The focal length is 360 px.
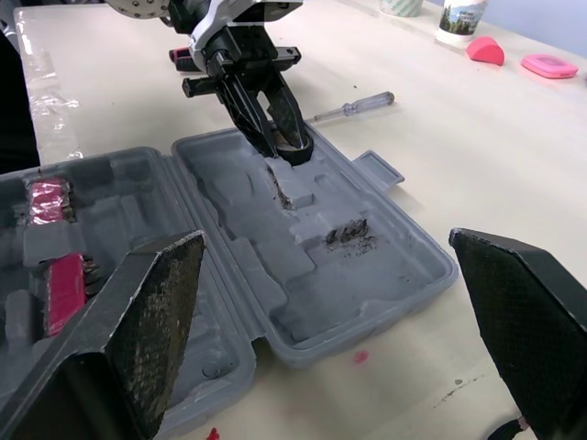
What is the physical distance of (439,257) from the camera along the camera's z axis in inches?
8.46

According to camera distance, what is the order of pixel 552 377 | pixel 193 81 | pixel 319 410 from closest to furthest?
pixel 552 377
pixel 319 410
pixel 193 81

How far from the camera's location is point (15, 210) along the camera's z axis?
0.741 feet

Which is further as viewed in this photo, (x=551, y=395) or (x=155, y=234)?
(x=155, y=234)

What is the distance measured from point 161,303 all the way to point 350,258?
0.524 feet

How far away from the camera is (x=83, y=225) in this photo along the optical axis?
0.22 m

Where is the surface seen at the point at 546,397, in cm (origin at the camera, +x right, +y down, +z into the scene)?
(4.6, 3.2, 6.5)

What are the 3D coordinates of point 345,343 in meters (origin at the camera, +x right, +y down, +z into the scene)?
(0.024, 0.058, 0.171)

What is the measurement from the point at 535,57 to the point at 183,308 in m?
0.64

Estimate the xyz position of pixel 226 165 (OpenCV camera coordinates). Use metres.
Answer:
(-0.051, -0.041, 0.270)

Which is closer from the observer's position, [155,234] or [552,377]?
[552,377]

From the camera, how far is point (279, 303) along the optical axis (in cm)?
18.3

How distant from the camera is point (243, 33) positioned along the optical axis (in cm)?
26.1

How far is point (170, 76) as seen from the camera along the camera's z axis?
15.60 inches

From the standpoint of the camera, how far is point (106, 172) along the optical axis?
0.829 ft

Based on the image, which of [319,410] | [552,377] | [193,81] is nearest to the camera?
[552,377]

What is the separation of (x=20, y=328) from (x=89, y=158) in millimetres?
127

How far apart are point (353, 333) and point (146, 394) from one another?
0.399 ft

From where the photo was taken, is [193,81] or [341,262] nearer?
[341,262]

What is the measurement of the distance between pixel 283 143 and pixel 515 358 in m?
0.24

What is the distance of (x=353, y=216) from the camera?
9.20 inches

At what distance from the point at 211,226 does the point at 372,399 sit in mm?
128

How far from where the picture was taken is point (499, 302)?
0.08m
